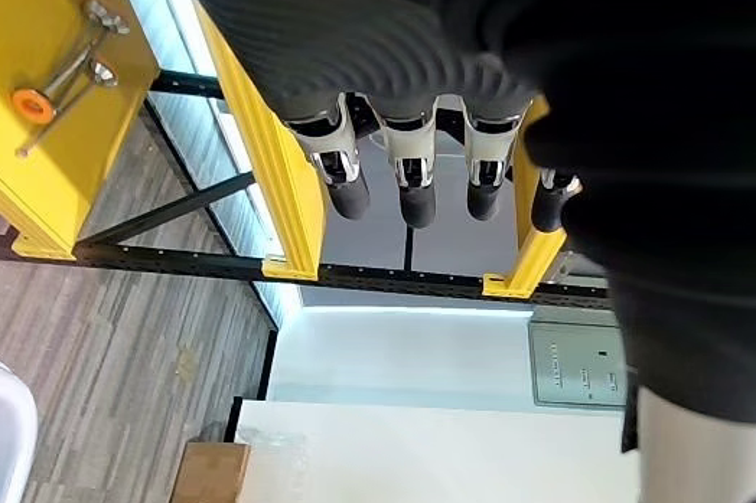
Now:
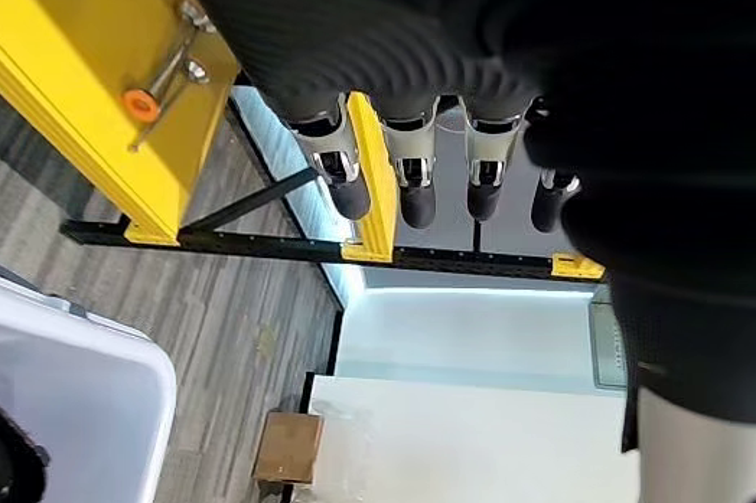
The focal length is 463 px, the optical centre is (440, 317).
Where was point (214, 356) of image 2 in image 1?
[123, 382]
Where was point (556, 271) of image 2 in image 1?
[486, 291]
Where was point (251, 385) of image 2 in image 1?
[168, 413]
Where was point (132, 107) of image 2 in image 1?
[22, 108]
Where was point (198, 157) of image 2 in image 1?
[102, 164]
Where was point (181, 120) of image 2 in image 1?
[82, 124]
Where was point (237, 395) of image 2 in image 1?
[150, 424]
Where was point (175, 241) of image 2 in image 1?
[70, 255]
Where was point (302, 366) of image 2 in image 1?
[228, 391]
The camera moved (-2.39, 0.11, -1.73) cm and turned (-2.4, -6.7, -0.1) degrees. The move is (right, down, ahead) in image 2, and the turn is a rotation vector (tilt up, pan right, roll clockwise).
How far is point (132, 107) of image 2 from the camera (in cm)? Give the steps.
Same point in image 1: (22, 108)
Lens distortion: small
With the camera's turn undone = (22, 108) rotated by (2.4, 6.7, 0.1) degrees = (105, 104)
Shift in x = 105 - 132 = -27 px
Pixels from centre = 105 - 440 = -335 px
Depth = (focal length * move right - pixels from centre * move ahead) / shift = (463 * (-2.39) - (-335) * (-1.73)) / (-27) = (-1106.57 - 579.55) / (-27) = -1686.12 / (-27) = 62.4 cm
